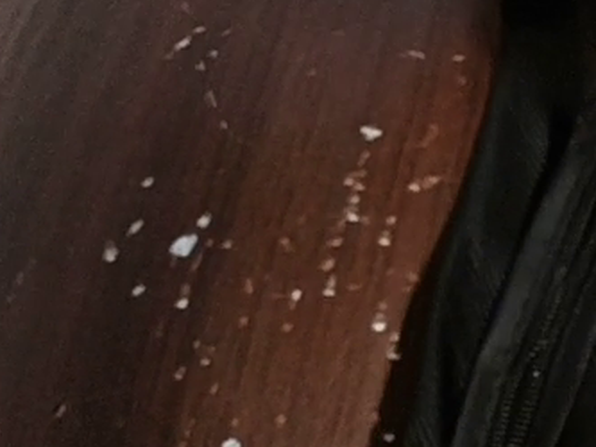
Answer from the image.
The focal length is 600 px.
What's the distance from my viewpoint to point (x=453, y=211)? (Unit: cm)
11.5 centimeters
Tell me the distance between the camera and point (x=161, y=363). (Unit: cm)
10.9 centimeters
How far does point (x=310, y=81) lie from the point of view of this shot? (Unit: cm)
12.8 centimeters
From this vantage point, how far off is point (x=203, y=444)? (Unit: cm)
10.3 centimeters
Estimate depth: point (x=235, y=358). (Unit: cm)
10.8 centimeters
